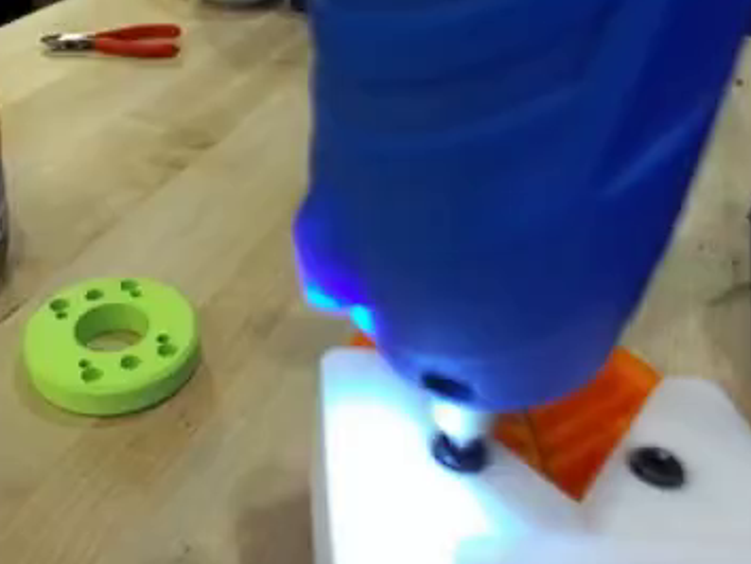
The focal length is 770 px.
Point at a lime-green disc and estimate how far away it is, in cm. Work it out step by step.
Position in the image: (109, 344)
Endpoints: (24, 346), (198, 346)
Apparent size = 198 - 24 = 174 px
Actual size ≈ 8.6 cm
Depth = focal length * actual size / apparent size = 770 * 8.6 / 174 = 38.1 cm
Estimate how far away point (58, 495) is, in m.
0.337
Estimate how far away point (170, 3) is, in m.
0.877
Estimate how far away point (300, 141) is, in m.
0.612
